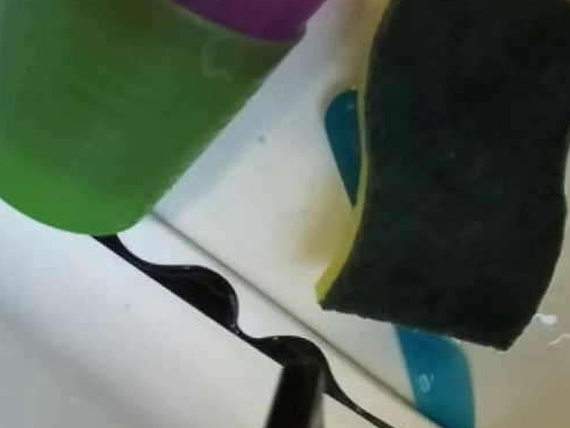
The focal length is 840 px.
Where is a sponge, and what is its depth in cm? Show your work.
Pixel: (497, 49)
Edges: (363, 124), (563, 189)
Apparent size = √((563 − 363)² + (189 − 124)²) = 210 px
True size ≈ 6.8 cm
Depth = focal length × true size / apparent size = 840 × 6.8 / 210 = 27.2 cm
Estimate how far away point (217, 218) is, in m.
0.294
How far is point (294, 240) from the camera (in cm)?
29.7
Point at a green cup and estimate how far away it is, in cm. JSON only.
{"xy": [114, 78], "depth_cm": 20.7}
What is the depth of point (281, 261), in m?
0.300
